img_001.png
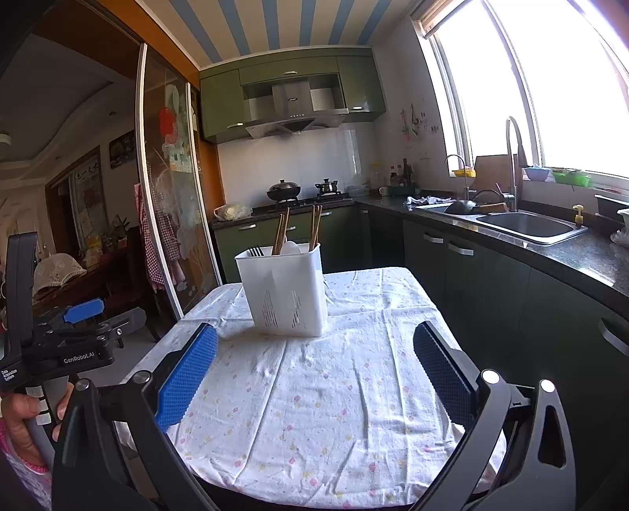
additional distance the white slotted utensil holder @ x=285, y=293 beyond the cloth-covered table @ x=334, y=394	0.11 m.
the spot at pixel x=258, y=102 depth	2.15 m.
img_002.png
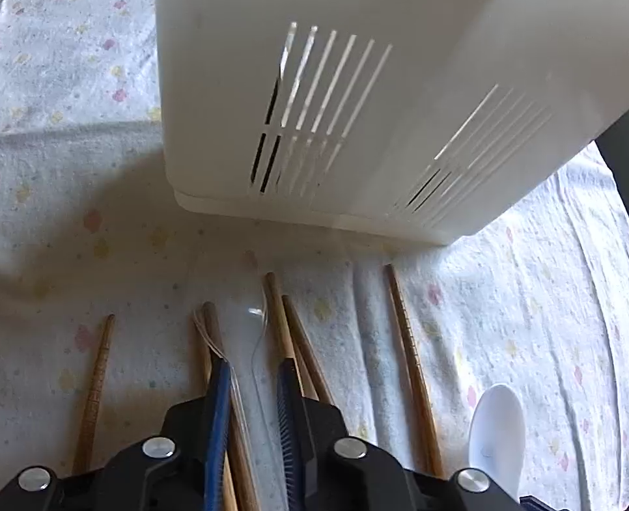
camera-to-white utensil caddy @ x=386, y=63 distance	0.09 m.
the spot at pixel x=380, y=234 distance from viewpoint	0.17 m.
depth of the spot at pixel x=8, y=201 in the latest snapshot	0.13 m.
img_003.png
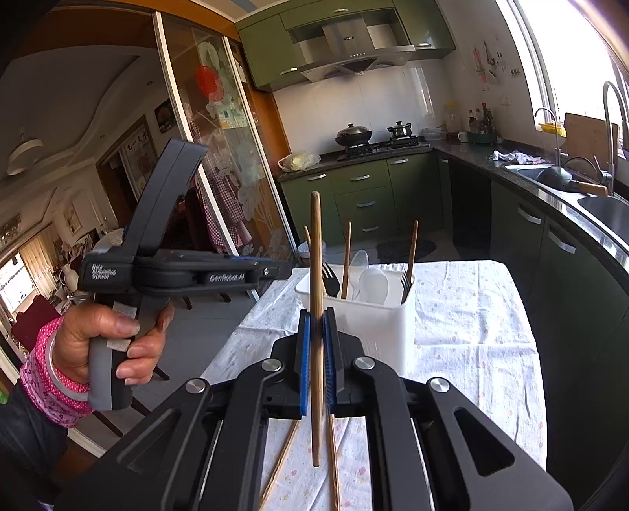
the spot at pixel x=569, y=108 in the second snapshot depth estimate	0.09 m.
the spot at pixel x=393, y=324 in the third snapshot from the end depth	0.41 m.
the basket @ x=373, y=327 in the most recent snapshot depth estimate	0.26 m.
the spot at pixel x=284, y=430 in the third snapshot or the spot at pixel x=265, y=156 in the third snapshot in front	The spot at pixel x=284, y=430 in the third snapshot.
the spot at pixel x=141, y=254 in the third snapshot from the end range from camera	1.49 m.
